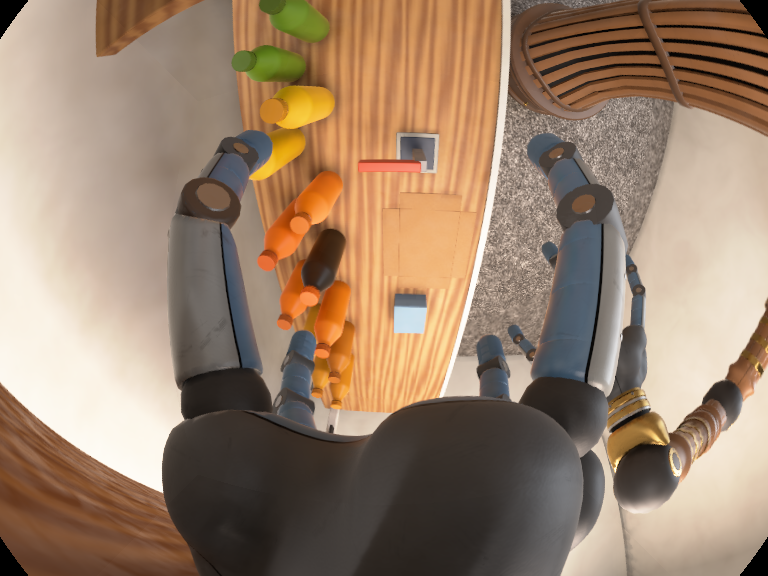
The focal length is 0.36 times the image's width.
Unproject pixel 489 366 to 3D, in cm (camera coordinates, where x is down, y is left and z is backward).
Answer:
(5.8, -7.7, -18.7)

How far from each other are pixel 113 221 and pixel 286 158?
0.46 meters

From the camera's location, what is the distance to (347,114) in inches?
21.46

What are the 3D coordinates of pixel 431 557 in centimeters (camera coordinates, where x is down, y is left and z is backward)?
(2.9, -0.5, -1.9)

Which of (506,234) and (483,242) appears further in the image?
(506,234)

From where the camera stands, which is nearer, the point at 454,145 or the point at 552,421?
the point at 552,421

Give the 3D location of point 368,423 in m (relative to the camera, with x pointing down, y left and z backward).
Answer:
(1.059, 0.121, -1.977)

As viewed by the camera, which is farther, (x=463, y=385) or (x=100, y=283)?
(x=463, y=385)

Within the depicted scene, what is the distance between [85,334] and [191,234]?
66.6cm

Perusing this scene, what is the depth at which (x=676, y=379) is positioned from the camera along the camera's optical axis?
101.0 cm

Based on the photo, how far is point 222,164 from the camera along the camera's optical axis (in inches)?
3.34

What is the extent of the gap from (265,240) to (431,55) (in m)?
0.55

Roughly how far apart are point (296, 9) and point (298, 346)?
1.655 feet

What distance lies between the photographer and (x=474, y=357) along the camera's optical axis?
2.45 metres

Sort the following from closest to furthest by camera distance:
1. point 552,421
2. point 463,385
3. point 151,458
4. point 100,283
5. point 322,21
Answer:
point 552,421 < point 322,21 < point 100,283 < point 151,458 < point 463,385

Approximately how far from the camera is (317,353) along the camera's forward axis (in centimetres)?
68.5

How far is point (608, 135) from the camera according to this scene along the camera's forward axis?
3.638 feet

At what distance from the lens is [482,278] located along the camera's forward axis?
1.88m

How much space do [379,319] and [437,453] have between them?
94.0cm

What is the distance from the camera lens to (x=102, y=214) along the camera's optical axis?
0.37 m

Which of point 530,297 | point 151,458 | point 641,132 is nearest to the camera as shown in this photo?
point 151,458

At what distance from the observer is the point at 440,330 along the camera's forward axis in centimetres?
98.3

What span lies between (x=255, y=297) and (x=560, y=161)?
129.9 centimetres
